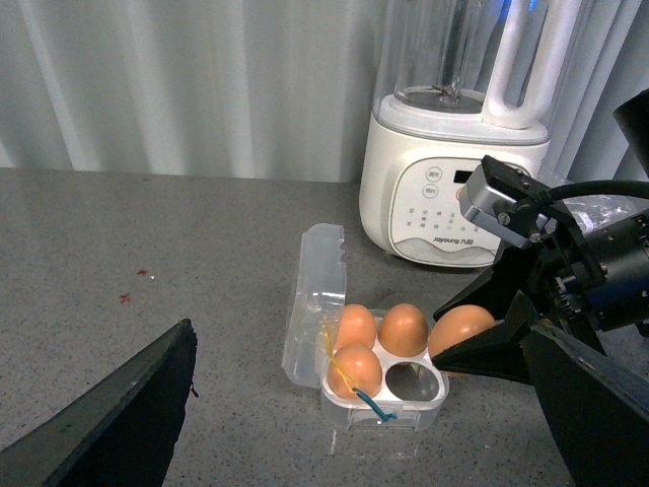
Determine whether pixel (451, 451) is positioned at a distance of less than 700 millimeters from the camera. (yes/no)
yes
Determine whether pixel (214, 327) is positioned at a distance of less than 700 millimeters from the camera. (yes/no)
yes
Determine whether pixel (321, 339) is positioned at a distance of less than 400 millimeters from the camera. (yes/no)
yes
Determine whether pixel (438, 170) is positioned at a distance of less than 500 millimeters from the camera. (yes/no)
yes
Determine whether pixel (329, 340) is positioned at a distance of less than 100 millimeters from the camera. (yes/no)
no
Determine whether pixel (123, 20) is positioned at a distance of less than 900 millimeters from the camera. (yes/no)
yes
